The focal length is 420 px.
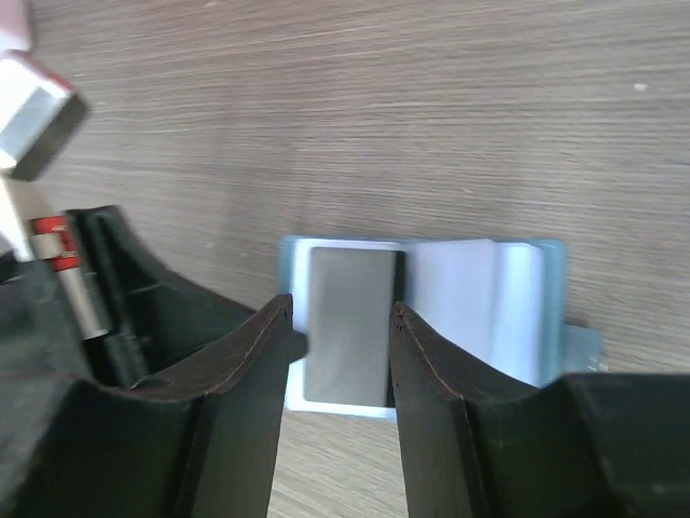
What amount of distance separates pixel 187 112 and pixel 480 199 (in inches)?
9.81

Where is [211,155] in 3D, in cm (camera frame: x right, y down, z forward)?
(-10.4, -7.9, 32.6)

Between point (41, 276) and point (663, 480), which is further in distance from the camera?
point (41, 276)

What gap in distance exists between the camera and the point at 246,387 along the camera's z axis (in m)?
0.082

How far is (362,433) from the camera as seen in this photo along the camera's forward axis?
0.248 meters

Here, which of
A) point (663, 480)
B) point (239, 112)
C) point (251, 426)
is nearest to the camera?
point (663, 480)

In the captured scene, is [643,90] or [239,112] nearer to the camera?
[643,90]

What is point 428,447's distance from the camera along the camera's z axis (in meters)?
0.078

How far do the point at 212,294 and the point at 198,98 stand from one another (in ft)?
0.665

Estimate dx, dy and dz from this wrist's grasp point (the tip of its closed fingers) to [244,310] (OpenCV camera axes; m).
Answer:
(-0.049, 0.008, 0.063)

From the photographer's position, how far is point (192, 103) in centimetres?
34.2

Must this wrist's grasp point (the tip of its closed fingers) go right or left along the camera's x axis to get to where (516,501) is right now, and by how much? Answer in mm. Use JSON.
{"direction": "right", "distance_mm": 22}

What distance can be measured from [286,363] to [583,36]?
0.705 ft

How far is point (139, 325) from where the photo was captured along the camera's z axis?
183mm

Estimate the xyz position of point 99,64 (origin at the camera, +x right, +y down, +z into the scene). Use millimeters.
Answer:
(-242, -190, 409)

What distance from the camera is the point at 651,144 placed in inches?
7.59

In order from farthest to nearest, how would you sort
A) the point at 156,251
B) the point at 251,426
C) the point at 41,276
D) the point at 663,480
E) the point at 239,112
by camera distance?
the point at 156,251, the point at 239,112, the point at 41,276, the point at 251,426, the point at 663,480

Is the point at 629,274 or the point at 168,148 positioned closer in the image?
the point at 629,274

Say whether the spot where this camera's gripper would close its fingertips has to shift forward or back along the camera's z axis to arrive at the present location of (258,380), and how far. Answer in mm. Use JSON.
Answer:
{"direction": "back", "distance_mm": 57}

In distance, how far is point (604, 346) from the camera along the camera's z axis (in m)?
0.195

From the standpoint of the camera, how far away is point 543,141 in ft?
0.705

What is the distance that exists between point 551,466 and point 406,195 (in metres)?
0.216

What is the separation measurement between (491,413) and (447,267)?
0.168 m

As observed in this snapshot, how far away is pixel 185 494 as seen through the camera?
0.061 m

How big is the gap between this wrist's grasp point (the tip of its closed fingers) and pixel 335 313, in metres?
0.083

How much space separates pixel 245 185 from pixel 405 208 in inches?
4.97

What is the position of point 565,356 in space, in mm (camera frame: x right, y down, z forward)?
(105, 47, 201)
